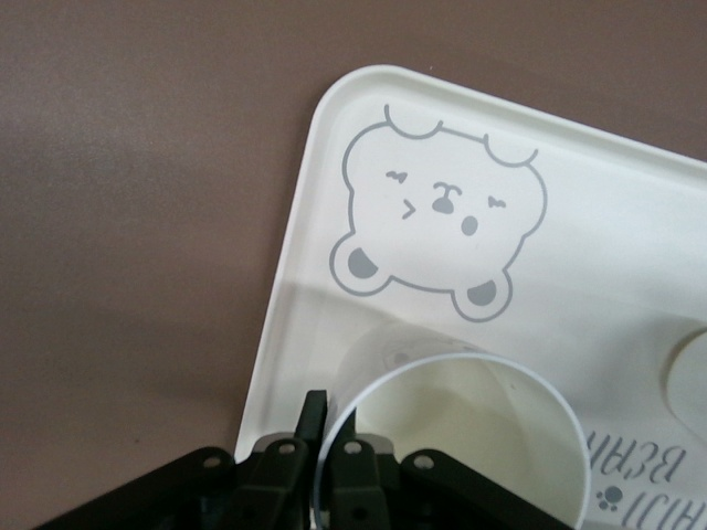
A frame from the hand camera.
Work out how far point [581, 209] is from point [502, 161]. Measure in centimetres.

4.9 cm

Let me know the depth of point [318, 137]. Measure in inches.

7.5 in

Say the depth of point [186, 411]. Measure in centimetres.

21.0 cm

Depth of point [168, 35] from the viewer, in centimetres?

18.9 cm

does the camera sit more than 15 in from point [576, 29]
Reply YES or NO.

NO

